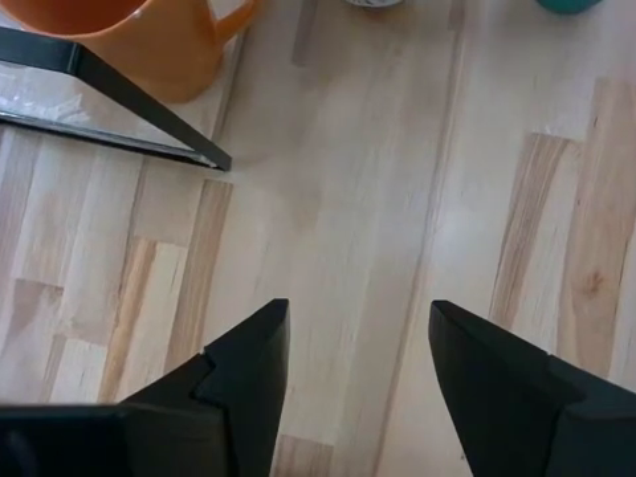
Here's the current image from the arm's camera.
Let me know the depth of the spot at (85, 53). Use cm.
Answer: 14.2 cm, roughly.
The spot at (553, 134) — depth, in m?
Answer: That's 0.303 m.
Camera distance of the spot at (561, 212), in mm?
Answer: About 300 mm from the camera.
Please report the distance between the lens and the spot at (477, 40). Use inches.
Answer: Approximately 12.2 in.
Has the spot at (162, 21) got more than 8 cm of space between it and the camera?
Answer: Yes.
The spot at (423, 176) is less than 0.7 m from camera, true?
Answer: Yes.
